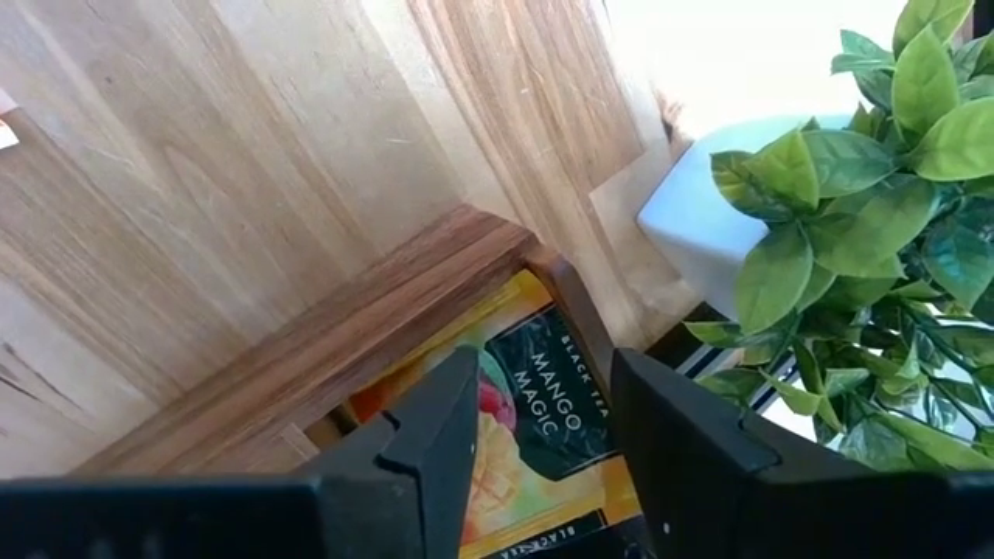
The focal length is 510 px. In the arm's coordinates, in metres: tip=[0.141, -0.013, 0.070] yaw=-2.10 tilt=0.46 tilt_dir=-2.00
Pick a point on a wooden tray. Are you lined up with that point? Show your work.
Wooden tray: at (396, 333)
Going straight down, the gripper lands at: (484, 309)
Error right in the picture ~ -0.025 m
Error up in the picture ~ -0.003 m
Picture right, in the arm's axes = (cos(yaw), sin(yaw)) = (cos(-2.10), sin(-2.10)) = (-0.505, -0.863)
Picture up, in the arm's axes = (-sin(yaw), cos(yaw)) = (0.863, -0.505)
Move = error right * picture right + error up * picture up = -0.025 * (-0.505, -0.863) + (-0.003) * (0.863, -0.505) = (0.010, 0.023) m
New position = tip + move = (0.141, -0.013) + (0.010, 0.023) = (0.151, 0.010) m
Distance to move = sqrt(0.010**2 + 0.023**2) = 0.025 m
Lined up (within 0.02 m)? 0.025 >= 0.02, so no
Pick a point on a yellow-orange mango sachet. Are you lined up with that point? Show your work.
Yellow-orange mango sachet: at (536, 427)
Going straight down, the gripper lands at: (484, 309)
Error right in the picture ~ 0.009 m
Error up in the picture ~ -0.033 m
Picture right, in the arm's axes = (cos(yaw), sin(yaw)) = (cos(-2.10), sin(-2.10)) = (-0.505, -0.863)
Picture up, in the arm's axes = (-sin(yaw), cos(yaw)) = (0.863, -0.505)
Move = error right * picture right + error up * picture up = 0.009 * (-0.505, -0.863) + (-0.033) * (0.863, -0.505) = (-0.033, 0.009) m
New position = tip + move = (0.141, -0.013) + (-0.033, 0.009) = (0.108, -0.004) m
Distance to move = sqrt((-0.033)**2 + 0.009**2) = 0.034 m
Lined up (within 0.02 m)? 0.034 >= 0.02, so no
